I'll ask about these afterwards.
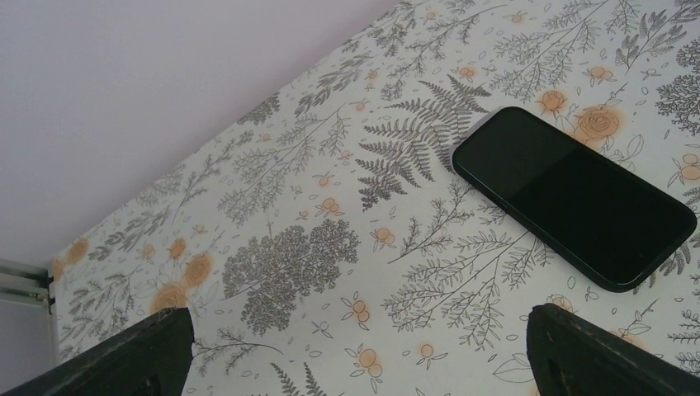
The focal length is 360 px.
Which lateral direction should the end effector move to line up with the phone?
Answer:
Right.
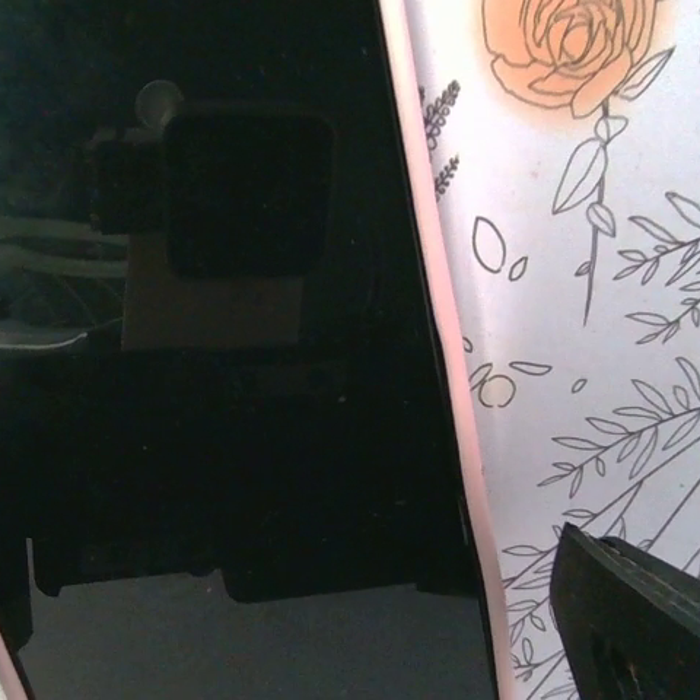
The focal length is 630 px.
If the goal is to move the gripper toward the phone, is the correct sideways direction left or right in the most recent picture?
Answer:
Left.
